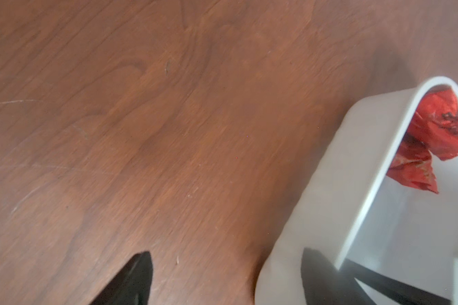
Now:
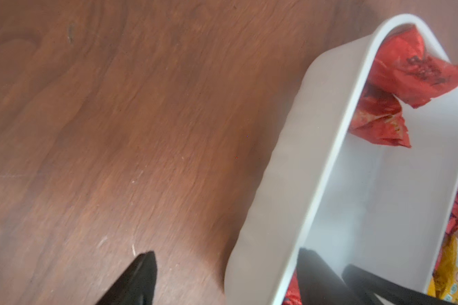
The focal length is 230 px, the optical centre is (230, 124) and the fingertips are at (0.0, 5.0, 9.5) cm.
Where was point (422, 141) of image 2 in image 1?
[447, 192]
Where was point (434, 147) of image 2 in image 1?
out of view
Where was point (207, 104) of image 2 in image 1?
[258, 139]
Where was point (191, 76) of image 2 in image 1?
[249, 113]
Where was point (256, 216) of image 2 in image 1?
[281, 249]
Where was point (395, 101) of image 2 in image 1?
[426, 150]
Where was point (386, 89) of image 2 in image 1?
[419, 138]
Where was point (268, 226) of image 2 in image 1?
[290, 259]
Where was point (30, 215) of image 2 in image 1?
[106, 208]
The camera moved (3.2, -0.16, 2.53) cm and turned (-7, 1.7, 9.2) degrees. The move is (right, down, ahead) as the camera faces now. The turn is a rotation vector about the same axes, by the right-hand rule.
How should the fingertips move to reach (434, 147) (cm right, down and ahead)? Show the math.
Match in image 1: out of view, so can't triangulate
Estimated depth ≈ 21.8 cm
Right of the camera ≈ 19.5 cm
Down from the camera ≈ 2.0 cm
From the fingertips = (right, down, depth) - fingertips = (19.5, 2.0, 21.8) - (0.0, 5.0, 9.5) = (19.5, -3.0, 12.3) cm
Between the fingers? no
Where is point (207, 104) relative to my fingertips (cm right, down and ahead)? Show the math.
Match in image 1: (258, 139)
Lens distortion: small
With the camera's turn undone = (258, 139) rotated by (7, -1.7, -9.2) degrees = (251, 107)
Disparity in x = 251 - 207 = 44 px
Pixels from centre = 251 - 230 = 21 px
Depth = (focal length × move right - pixels from centre × move ahead) / disparity = (230 × 3.2 - 21 × 2.53) / 44 = (736 - 53.13) / 44 = 682.87 / 44 = 15.5 cm
Right of the camera = (x - centre x) × depth / focal length = (207 - 230) × 15.5 / 230 = -1.6 cm
Down from the camera = (y - centre y) × depth / focal length = (104 - 124) × 15.5 / 230 = -1.3 cm
From the fingertips = (right, down, depth) - fingertips = (-1.6, -1.3, 15.5) - (0.0, 5.0, 9.5) = (-1.6, -6.3, 6.0) cm
Between the fingers? no
